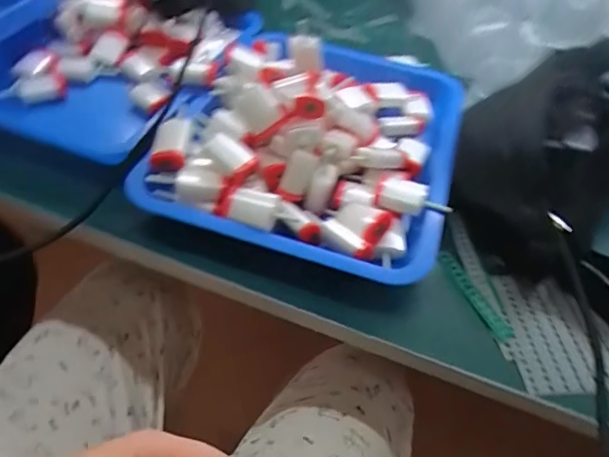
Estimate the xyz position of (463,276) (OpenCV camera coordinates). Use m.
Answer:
(0.136, 0.041, 0.419)

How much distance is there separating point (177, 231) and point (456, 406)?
72.9 cm

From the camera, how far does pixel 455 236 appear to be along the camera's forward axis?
1.458 ft

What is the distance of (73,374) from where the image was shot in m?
0.468

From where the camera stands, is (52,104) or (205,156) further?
(52,104)

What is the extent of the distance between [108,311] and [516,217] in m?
0.416

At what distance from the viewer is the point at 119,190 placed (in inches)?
16.63

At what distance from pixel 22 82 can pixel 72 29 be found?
137 millimetres

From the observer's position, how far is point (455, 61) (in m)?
0.639

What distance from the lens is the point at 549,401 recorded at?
351 millimetres

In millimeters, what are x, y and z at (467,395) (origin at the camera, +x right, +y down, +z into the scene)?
(305, 312, 919)

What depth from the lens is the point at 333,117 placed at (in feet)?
1.616

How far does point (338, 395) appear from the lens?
0.443m

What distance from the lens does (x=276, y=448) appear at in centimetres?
41.8

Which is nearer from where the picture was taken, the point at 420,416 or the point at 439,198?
the point at 439,198

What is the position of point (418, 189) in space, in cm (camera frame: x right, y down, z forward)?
(10.1, -3.4, 43.3)

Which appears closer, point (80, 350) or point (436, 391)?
point (80, 350)

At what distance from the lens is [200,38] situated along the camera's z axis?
602 millimetres

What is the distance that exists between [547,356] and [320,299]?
0.180 metres

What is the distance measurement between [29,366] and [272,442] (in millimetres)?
243

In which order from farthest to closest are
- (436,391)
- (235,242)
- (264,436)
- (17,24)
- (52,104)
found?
(436,391) > (17,24) > (52,104) > (264,436) > (235,242)

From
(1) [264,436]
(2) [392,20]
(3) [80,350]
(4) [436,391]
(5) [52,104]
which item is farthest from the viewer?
(4) [436,391]

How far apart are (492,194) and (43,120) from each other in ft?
1.633
